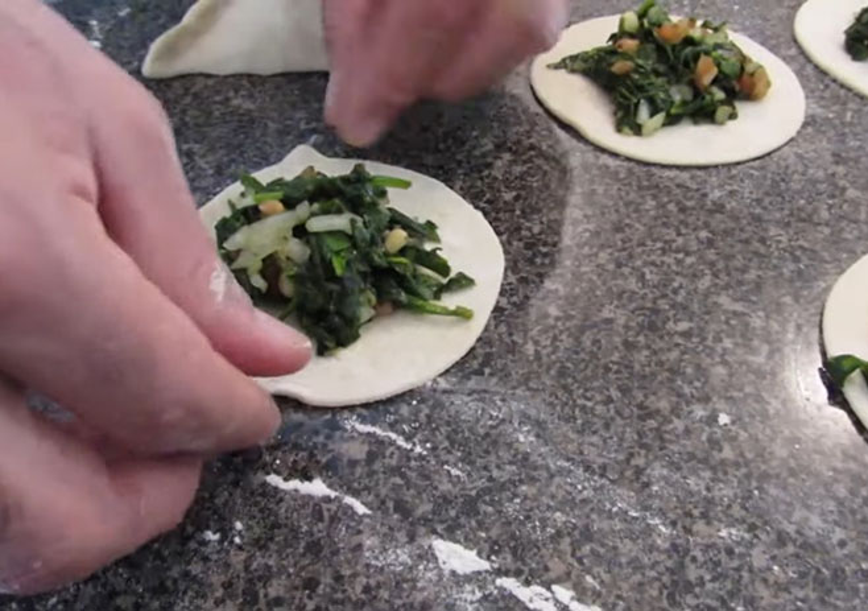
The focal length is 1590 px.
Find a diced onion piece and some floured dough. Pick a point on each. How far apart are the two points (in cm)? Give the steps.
Diced onion piece: at (268, 232), depth ~ 53.2 cm
Floured dough: at (401, 331), depth ~ 53.1 cm
Difference in the image plane ~ 5.5 cm
Depth difference = 53.2 - 53.1 = 0.1 cm
Straight-line distance = sqrt(difference in the image plane**2 + depth difference**2) = sqrt(5.5**2 + 0.1**2) = 5.5 cm
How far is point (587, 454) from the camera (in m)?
0.502
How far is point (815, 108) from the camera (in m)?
0.638
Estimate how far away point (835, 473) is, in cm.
50.3
